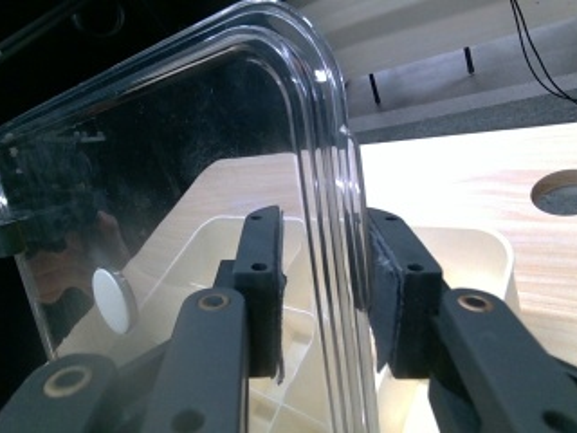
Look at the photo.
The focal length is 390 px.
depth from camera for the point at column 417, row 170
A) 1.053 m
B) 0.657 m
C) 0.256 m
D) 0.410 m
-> D)
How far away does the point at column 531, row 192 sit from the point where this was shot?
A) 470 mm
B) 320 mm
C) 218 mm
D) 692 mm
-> B)
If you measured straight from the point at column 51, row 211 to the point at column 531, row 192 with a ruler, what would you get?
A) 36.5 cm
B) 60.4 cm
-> A)
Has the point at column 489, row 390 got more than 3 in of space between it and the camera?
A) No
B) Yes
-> A)
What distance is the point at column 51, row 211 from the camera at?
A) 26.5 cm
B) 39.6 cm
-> A)
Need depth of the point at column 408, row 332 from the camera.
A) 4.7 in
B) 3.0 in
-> B)
